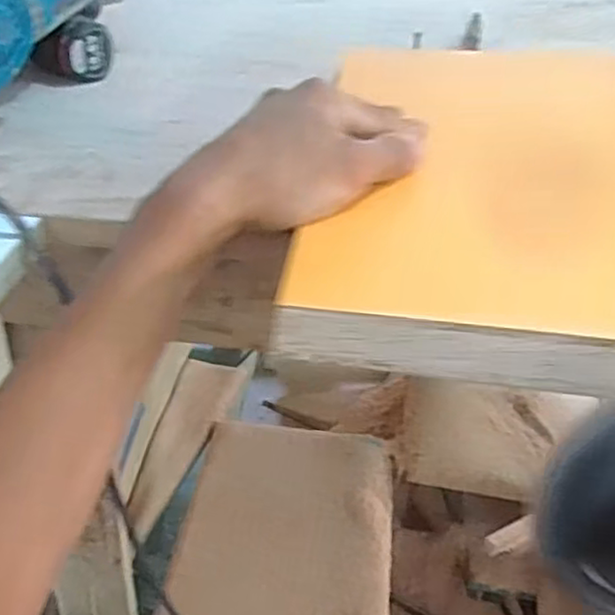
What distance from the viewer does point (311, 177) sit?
32.5 centimetres

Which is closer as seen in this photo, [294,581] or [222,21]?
[222,21]

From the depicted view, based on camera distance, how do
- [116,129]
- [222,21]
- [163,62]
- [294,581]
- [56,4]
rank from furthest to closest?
[294,581] → [222,21] → [163,62] → [56,4] → [116,129]

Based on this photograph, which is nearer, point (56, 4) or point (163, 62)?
point (56, 4)

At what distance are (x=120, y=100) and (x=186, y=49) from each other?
0.428 ft

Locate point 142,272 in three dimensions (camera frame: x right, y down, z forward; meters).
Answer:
(-0.073, -0.015, 0.292)

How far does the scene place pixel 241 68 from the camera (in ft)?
1.988

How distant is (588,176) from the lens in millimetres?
618

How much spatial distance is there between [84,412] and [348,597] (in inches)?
25.75

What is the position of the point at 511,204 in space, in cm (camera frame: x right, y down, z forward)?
(16.7, -8.3, 63.1)

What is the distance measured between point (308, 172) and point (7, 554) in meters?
0.214

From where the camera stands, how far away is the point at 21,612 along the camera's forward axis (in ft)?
0.887

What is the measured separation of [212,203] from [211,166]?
18 millimetres

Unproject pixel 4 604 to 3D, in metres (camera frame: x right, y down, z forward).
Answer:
(-0.129, 0.126, 0.263)

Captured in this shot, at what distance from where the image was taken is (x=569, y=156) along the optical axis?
61.8 cm

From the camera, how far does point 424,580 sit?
1022mm

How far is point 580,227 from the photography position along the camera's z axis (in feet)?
2.047

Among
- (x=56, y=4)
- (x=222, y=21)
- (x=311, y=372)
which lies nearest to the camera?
(x=56, y=4)

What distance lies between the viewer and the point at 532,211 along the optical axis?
62.9 centimetres

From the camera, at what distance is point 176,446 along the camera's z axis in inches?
41.06

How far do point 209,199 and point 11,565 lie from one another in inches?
7.10

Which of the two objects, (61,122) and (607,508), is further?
(61,122)

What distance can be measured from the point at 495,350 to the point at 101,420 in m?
0.162
